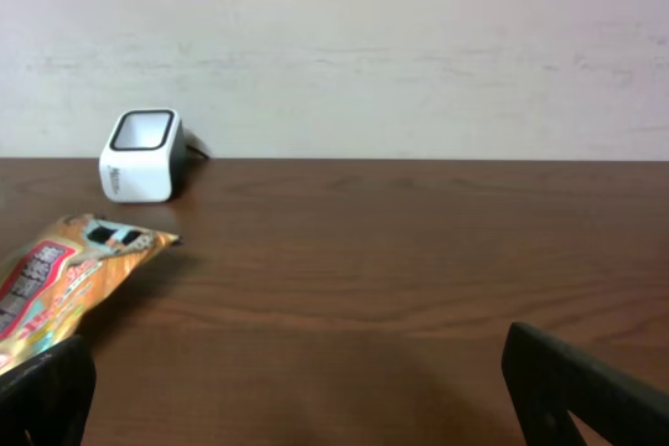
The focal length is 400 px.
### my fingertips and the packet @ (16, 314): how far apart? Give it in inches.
Distance is 11.2 inches.

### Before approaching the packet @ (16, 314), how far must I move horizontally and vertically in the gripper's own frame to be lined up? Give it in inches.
Move the gripper 8.0 inches to the left and 4.4 inches down.

